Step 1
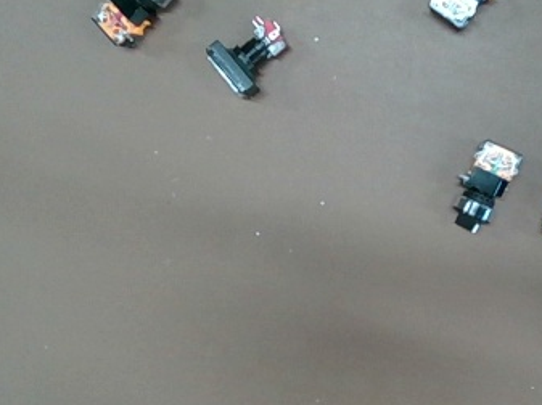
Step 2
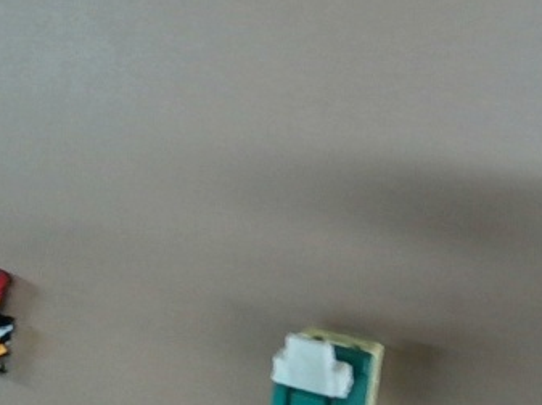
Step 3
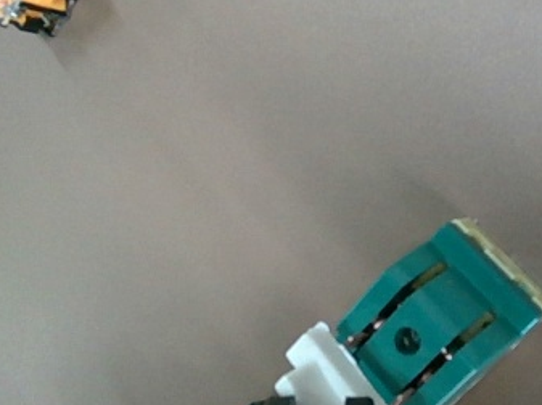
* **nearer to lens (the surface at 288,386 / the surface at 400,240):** surface at 288,386
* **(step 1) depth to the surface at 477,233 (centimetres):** 54
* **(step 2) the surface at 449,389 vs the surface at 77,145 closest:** surface at 449,389
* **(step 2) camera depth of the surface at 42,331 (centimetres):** 45
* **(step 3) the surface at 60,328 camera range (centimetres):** 35
